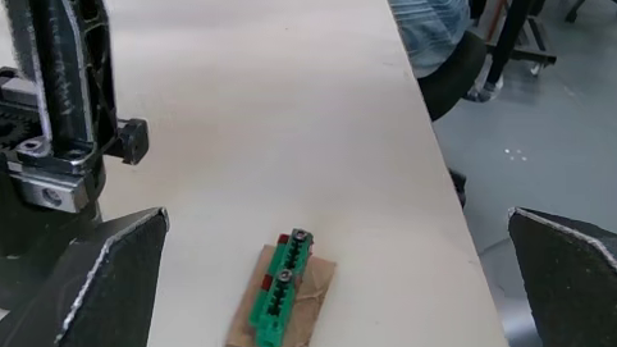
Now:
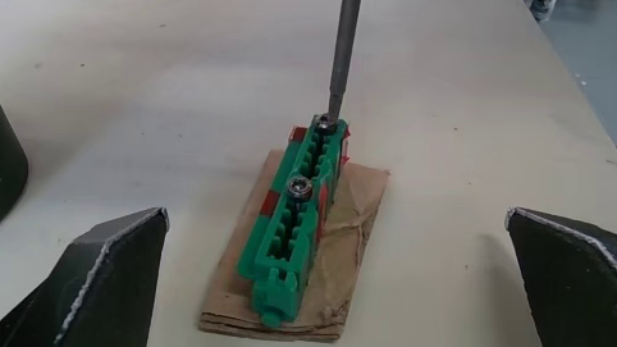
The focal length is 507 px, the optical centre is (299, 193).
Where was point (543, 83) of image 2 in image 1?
[440, 205]
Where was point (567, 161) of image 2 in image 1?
[446, 260]
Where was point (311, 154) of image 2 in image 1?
[291, 253]
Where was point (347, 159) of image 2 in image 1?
[311, 254]
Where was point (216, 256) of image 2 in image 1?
[232, 312]
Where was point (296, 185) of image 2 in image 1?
[283, 273]
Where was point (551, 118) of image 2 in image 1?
[440, 230]
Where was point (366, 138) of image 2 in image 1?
[325, 240]
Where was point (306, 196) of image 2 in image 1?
[288, 280]
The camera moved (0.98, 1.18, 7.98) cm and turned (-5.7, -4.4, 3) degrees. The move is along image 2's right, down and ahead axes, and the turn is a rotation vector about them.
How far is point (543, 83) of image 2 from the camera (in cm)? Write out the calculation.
Same point in image 1: (440, 205)
Lens distortion: small
With the camera's turn undone = (440, 205) rotated by (5.7, 4.4, -3) degrees = (483, 145)
Parallax in y = 145 - 83 = 62 px
Pixels from centre = 145 - 193 = -48 px
Depth = (focal length * move down - pixels from centre * move ahead) / parallax = (507 * 1.18 - (-48) * 7.98) / 62 = (598.26 - (-383.04)) / 62 = 981.3 / 62 = 15.8 cm
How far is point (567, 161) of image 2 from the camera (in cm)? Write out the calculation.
Same point in image 1: (446, 260)
Lens distortion: small
With the camera's turn undone = (446, 260) rotated by (5.7, 4.4, -3) degrees = (490, 201)
Parallax in x = 490 - 567 = -77 px
Pixels from centre = 490 - 299 = 191 px
Depth = (focal length * move right - pixels from centre * move ahead) / parallax = (507 * 0.98 - 191 * 7.98) / (-77) = (496.86 - 1524.18) / (-77) = -1027.32 / (-77) = 13.3 cm
